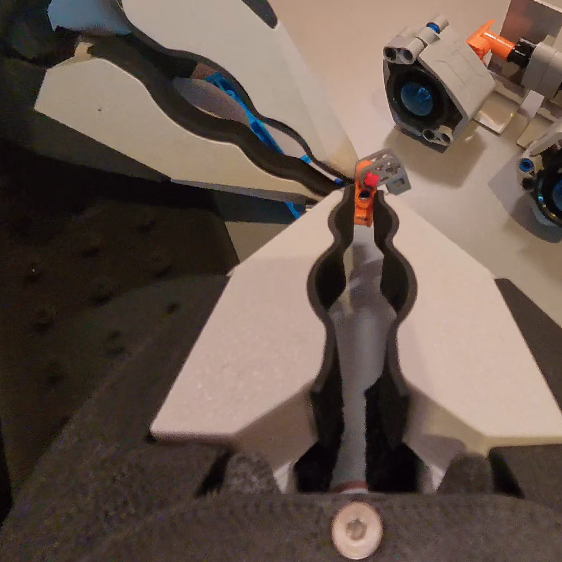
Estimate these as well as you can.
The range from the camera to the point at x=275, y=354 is 3 inches.
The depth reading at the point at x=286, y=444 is 3 inches.
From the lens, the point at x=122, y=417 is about 3 inches away.
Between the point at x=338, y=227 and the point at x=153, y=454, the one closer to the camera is the point at x=153, y=454.
